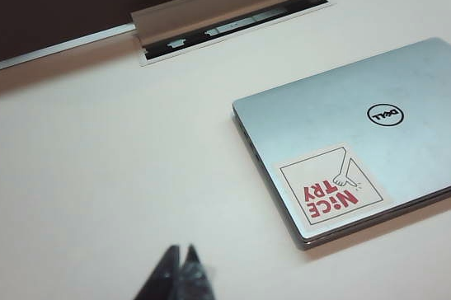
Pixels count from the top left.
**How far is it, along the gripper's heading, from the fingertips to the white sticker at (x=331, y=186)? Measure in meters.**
Close to 0.238 meters.

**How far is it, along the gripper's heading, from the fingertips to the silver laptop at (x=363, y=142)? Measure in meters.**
Close to 0.292 meters.

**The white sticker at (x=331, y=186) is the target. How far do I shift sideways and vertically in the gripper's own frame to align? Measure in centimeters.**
Move the gripper 12.4 centimeters right and 17.8 centimeters down.

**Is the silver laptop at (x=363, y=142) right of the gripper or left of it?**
Right, judging by the image.

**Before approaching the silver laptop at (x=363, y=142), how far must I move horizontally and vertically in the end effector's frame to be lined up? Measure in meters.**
Go 0.170 meters right and 0.159 meters down.

